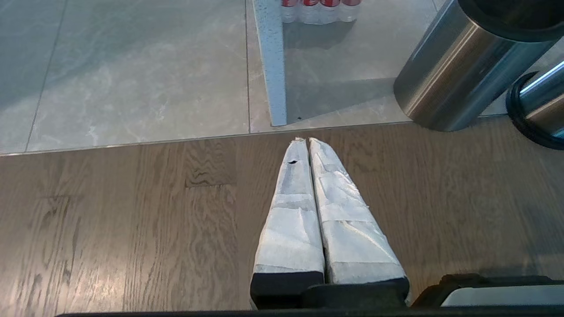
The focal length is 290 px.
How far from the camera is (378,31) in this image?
35.48 inches

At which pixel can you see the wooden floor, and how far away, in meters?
(132, 220), 0.711 meters

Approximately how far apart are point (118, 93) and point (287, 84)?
1.639 ft

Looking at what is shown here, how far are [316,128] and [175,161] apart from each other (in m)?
0.388

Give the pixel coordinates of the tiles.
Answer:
(132,70)

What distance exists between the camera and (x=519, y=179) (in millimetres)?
720

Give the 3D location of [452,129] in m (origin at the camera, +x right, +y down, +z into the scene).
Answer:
(0.461, -0.094, 0.762)

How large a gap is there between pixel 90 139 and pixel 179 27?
0.453 metres

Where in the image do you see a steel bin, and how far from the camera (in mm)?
[463,70], 581 mm

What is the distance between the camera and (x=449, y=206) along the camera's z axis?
70.3 centimetres

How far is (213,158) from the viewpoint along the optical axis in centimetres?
76.5

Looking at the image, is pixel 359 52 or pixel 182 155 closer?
pixel 182 155

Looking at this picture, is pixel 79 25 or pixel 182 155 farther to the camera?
pixel 79 25

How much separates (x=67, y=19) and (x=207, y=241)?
2.997ft

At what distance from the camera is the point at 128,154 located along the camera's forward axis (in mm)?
775

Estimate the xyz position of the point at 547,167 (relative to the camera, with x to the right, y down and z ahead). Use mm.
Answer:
(686, 8, 728)

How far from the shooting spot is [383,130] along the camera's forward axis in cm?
78.0

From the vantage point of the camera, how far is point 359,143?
769 mm

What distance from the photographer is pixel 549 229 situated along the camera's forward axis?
676 millimetres

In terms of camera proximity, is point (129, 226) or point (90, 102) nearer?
point (129, 226)
